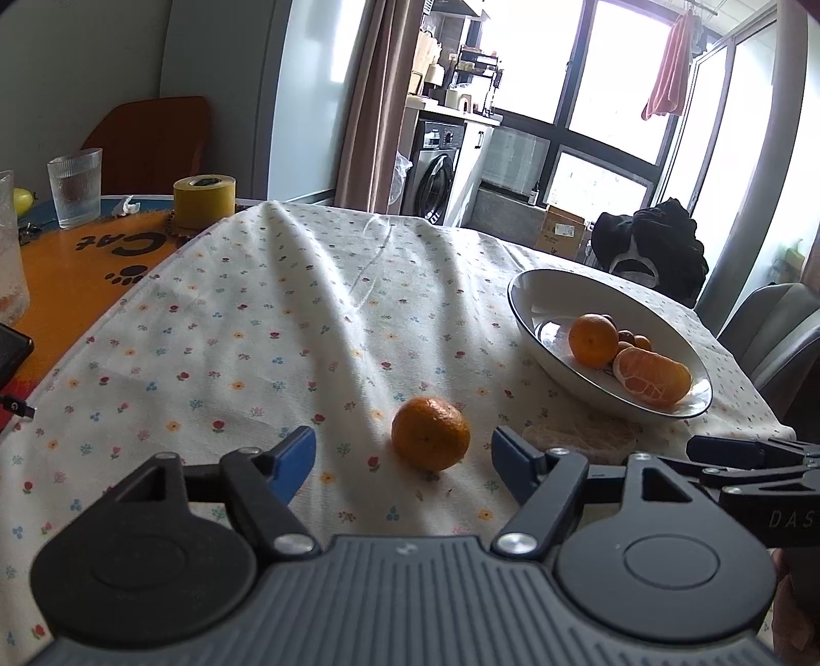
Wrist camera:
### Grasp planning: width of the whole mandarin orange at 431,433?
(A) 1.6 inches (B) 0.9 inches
(A)

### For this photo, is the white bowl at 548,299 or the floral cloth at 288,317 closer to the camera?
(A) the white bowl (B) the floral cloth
(B)

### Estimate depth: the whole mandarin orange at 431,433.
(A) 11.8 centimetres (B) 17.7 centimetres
(B)

